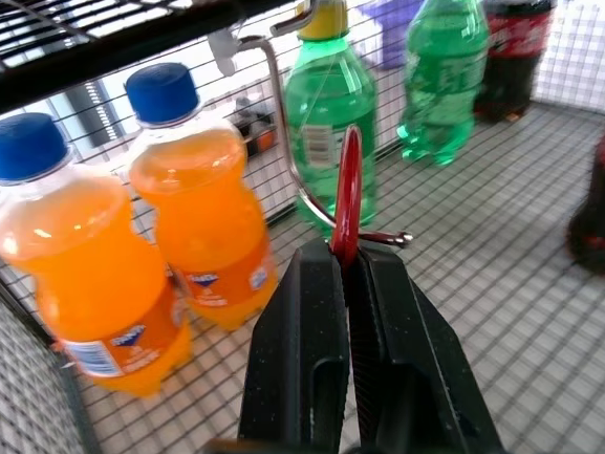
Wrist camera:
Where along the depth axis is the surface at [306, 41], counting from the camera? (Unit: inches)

Roughly 8.9 in from the viewpoint.

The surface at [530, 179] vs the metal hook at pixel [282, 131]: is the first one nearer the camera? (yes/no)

No

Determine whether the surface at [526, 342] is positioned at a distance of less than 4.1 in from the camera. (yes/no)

No

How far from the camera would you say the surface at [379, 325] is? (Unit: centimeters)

Close to 6.7 cm.

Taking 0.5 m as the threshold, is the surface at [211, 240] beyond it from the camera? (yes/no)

No

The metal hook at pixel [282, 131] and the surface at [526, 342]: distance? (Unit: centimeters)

approx 18.6 cm

